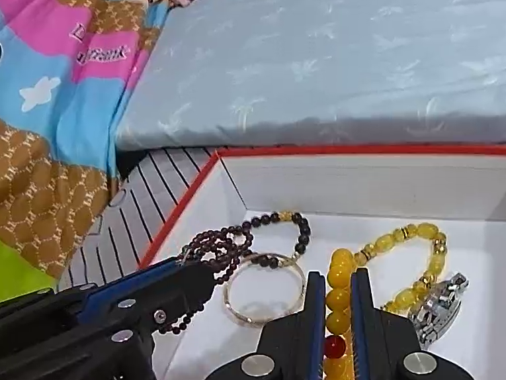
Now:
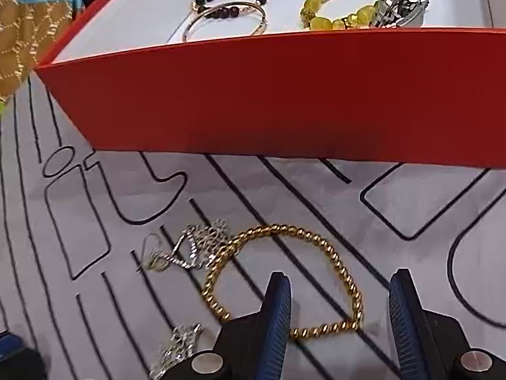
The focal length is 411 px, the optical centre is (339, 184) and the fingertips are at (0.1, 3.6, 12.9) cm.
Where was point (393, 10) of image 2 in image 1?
[431, 311]
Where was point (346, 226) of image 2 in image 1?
out of view
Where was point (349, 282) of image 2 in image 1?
out of view
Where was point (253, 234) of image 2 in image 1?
out of view
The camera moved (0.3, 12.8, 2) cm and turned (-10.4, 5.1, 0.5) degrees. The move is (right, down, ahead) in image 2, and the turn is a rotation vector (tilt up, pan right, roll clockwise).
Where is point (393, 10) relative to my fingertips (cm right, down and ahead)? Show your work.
Same point in image 1: (431, 311)
Lens distortion: too large to triangulate
Estimated depth ≈ 22.1 cm
Right of the camera ≈ 3.1 cm
Down from the camera ≈ -10.0 cm
Offset = (right, down, depth) − fingertips = (3.1, -10.0, 22.1) − (0.1, 3.6, 12.9) = (3.0, -13.6, 9.2) cm
Would closing now pinch that exact spot? no
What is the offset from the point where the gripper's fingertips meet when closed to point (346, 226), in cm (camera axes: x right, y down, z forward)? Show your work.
Same point in image 1: out of view, so can't triangulate
Estimated depth ≈ 15.9 cm
Right of the camera = (x − centre x) × depth ÷ focal length = (346 − 339) × 15.9 ÷ 411 = 0.3 cm
Down from the camera = (y − centre y) × depth ÷ focal length = (226 − 184) × 15.9 ÷ 411 = 1.6 cm
Offset = (right, down, depth) − fingertips = (0.3, 1.6, 15.9) − (0.1, 3.6, 12.9) = (0.2, -2.0, 3.0) cm
Would closing now pinch that exact spot? no
